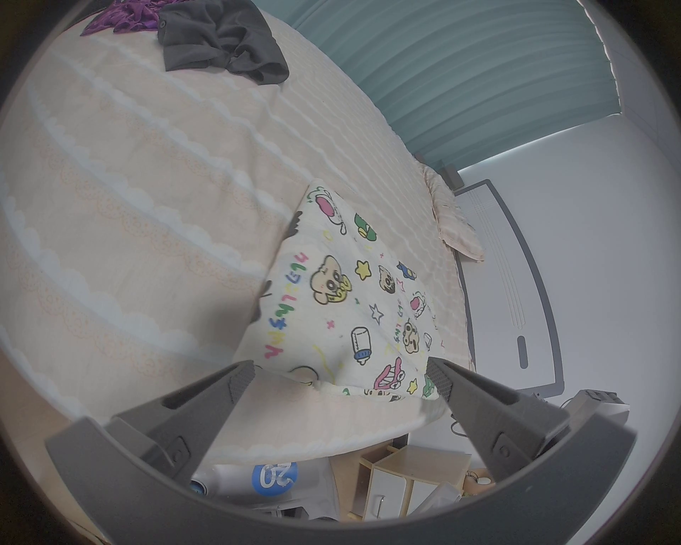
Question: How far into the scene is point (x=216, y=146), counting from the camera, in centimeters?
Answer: 14.2 centimeters

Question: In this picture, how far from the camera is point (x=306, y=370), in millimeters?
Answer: 130 millimeters

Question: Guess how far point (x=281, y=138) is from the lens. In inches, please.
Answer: 8.4 inches

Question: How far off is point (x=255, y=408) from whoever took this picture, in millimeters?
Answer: 115 millimeters

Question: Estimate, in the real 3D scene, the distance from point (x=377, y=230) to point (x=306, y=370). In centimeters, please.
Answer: 27.4 centimeters

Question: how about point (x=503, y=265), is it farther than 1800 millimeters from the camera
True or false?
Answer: false

